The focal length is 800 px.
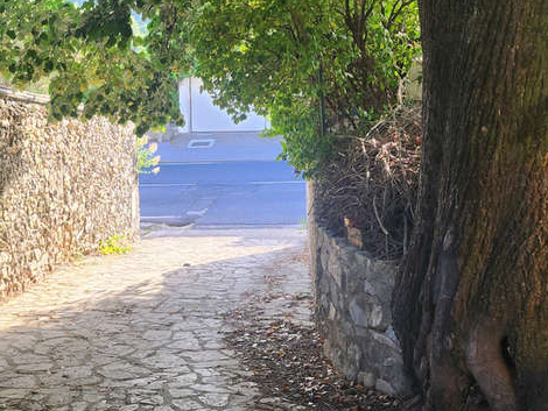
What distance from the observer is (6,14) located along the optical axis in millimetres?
7999

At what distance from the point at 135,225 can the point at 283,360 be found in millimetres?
11363

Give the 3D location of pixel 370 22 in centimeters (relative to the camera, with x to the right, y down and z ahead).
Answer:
(83, -163, 737)

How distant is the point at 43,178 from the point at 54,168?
62 cm

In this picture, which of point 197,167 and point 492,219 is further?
point 197,167

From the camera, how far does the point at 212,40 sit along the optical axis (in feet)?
24.5

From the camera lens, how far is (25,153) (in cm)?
1074

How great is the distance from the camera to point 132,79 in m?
10.0

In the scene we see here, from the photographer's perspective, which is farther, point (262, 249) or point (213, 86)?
point (262, 249)

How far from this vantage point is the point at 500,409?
4.23 m

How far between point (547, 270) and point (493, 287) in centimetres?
25

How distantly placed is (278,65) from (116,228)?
9497 millimetres

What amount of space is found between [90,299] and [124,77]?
2.88 meters

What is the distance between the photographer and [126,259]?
1433 centimetres

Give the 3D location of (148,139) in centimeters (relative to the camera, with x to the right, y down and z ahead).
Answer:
(-543, -288, 3430)

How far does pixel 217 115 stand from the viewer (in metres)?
43.1

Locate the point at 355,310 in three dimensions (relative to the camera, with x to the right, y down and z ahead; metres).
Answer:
(0.57, 0.76, 5.99)

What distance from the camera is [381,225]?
585 centimetres

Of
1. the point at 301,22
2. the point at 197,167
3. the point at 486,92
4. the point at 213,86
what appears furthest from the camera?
the point at 197,167

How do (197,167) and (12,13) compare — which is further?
(197,167)

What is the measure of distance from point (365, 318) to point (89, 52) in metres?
5.49

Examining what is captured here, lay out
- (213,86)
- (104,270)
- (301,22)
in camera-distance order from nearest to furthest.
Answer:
(301,22)
(213,86)
(104,270)

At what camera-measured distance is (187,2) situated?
796cm
